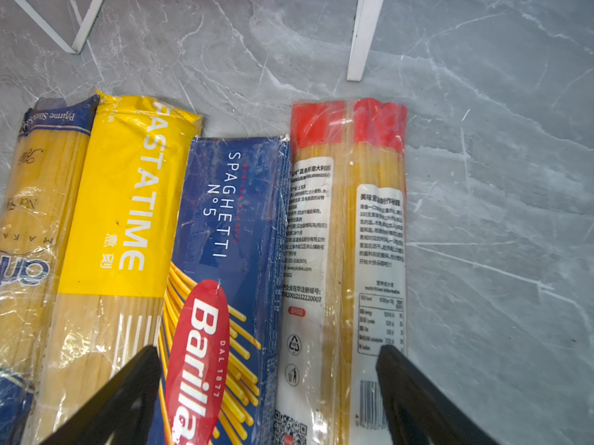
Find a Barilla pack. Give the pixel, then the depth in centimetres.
(229, 231), 15.1 centimeters

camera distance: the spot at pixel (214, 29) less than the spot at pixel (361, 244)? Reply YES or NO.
NO.

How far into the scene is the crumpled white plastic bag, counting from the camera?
Not in frame.

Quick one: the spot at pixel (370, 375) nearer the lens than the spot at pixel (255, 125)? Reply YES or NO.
YES.

